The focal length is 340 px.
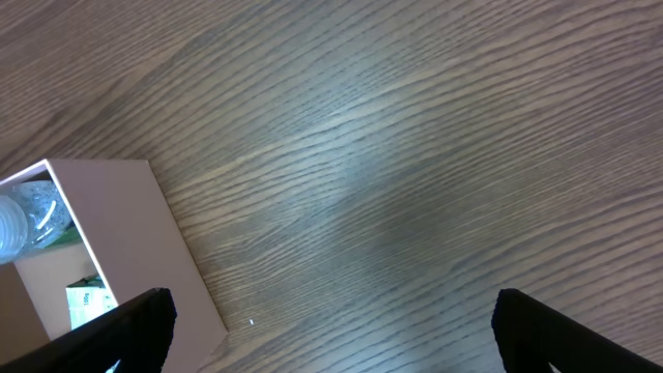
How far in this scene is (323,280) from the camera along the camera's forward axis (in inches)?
12.17

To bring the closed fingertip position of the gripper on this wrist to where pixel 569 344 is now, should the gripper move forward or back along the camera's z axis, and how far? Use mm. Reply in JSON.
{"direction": "back", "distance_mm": 29}

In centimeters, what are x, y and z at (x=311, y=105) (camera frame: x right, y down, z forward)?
(-1.5, -7.2, 30.1)

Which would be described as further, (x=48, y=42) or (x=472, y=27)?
(x=48, y=42)

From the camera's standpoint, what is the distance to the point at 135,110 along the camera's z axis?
32.1 cm

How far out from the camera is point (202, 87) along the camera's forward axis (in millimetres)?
312

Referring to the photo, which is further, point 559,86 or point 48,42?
point 48,42

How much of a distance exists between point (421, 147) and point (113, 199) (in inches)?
10.00

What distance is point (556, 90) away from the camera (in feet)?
0.908

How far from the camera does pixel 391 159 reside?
29.6 cm

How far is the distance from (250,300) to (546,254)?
0.879 feet

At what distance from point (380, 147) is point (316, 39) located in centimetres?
11.1

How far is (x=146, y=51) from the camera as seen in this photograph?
0.316 meters

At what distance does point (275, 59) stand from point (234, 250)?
0.591 ft

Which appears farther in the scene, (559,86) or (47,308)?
(47,308)

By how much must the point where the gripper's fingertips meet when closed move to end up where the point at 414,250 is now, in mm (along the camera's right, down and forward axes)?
(77, 23, 203)

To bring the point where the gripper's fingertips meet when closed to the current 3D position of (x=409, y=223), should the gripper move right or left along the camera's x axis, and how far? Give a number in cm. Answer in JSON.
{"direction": "right", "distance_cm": 7.2}

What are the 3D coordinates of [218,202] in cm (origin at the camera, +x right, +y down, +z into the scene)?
(-10.4, 1.6, 31.7)

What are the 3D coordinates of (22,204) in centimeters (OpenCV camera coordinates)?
(-20.4, 1.3, 22.1)

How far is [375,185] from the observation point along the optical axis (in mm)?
299

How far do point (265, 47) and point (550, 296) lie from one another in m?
0.332

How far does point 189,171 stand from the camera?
0.318 metres

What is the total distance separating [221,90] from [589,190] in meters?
0.332

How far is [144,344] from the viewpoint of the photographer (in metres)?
0.082

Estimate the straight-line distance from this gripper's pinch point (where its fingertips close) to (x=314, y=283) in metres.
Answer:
0.223
